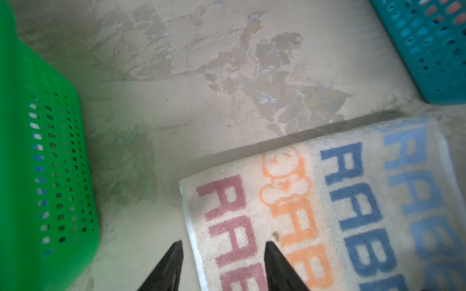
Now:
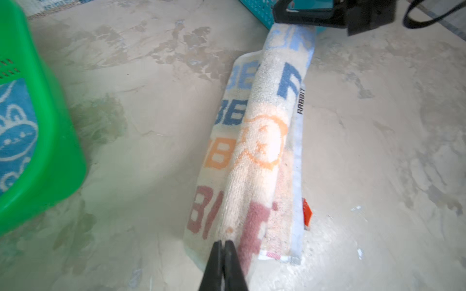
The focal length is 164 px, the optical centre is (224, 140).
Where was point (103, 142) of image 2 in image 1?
[123, 203]
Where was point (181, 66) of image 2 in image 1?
[245, 101]
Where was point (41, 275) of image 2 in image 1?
out of view
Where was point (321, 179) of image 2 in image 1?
out of view
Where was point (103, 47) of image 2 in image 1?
[141, 44]
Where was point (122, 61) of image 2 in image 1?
[162, 74]
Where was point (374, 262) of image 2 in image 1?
out of view
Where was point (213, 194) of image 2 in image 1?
out of view
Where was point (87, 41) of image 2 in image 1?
[121, 30]
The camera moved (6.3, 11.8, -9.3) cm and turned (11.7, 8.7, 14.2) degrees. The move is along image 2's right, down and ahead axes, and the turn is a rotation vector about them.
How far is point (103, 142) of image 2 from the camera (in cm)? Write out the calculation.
In image 1: (123, 203)
Lens distortion: small
Without the rotation = (123, 203) rotated by (-11.7, -8.7, -14.2) degrees = (97, 290)
Shift in y = 290 - 142 = 148 px
Pixels from centre = 290 - 140 = 150 px
Depth = (focal length * move down - pixels from centre * move ahead) / shift = (164 * 11.8 - 150 * (-9.3)) / 148 = (1935.2 - (-1395)) / 148 = 3330.2 / 148 = 22.5 cm
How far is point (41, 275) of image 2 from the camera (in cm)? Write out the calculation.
In image 1: out of view, so can't triangulate
Depth ≈ 17.6 cm
